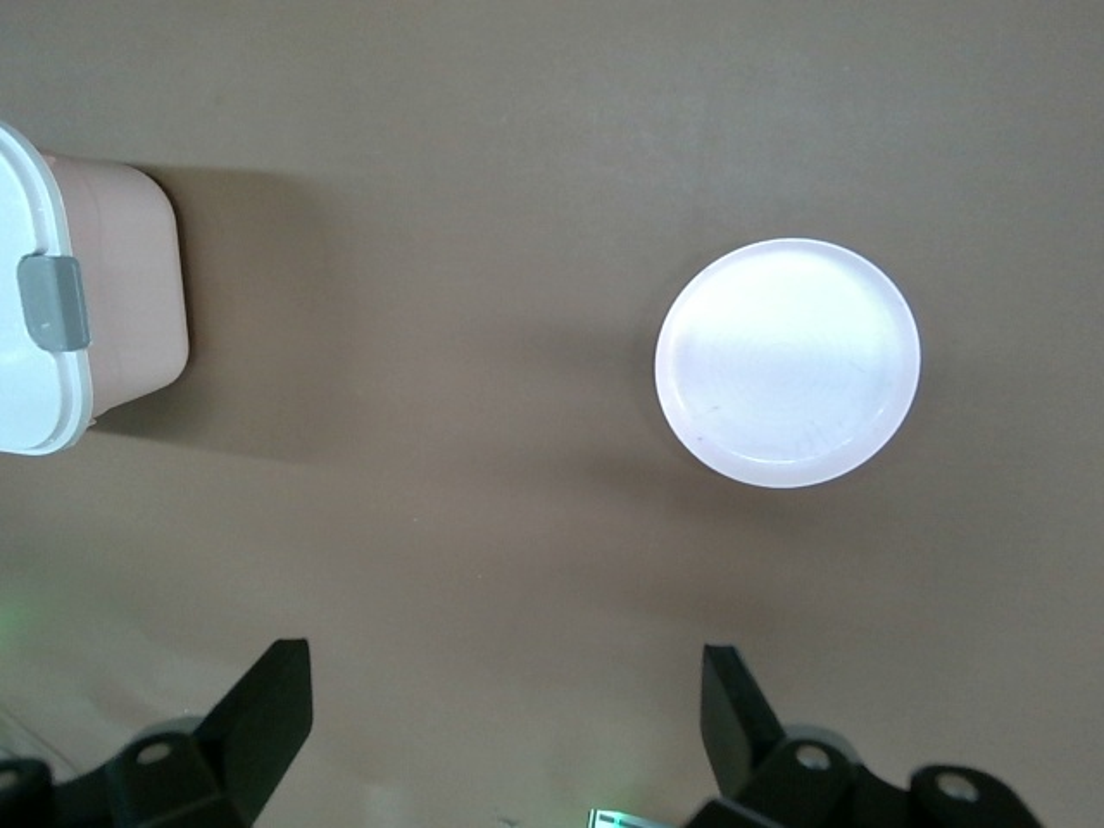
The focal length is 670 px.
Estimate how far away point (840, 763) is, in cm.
10.3
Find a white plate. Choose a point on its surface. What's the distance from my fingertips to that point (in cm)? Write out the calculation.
Where the fingertips would meet: at (512, 659), depth ≈ 16.4 cm
White plate: at (787, 354), depth ≈ 49.5 cm
Ahead = object depth - fingertip depth = 49.5 - 16.4 = 33.1 cm
Right of the fingertips ≈ 18.2 cm
Down from the fingertips ≈ -10.6 cm
Straight-line distance = sqrt(ahead^2 + right^2 + down^2) = sqrt(33.1^2 + 18.2^2 + (-10.6)^2) = 39.2 cm
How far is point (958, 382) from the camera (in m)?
0.475
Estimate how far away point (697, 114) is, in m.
0.471
